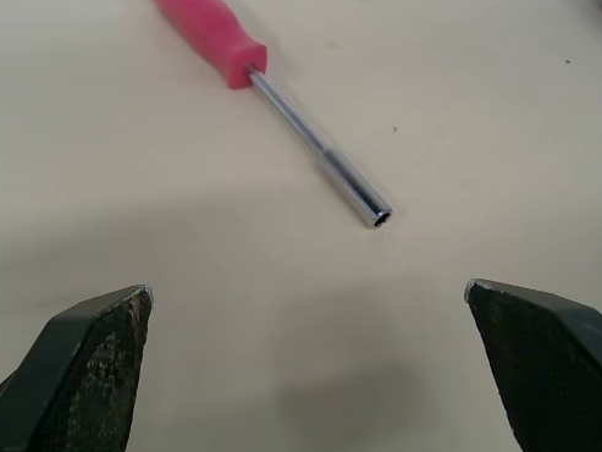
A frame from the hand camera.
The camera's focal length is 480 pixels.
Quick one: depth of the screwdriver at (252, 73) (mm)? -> 182
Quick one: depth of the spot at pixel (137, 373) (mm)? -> 88
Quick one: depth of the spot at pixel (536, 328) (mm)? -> 80
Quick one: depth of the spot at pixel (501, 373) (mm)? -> 91
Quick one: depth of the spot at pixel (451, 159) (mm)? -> 173
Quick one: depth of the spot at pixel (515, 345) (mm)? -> 86
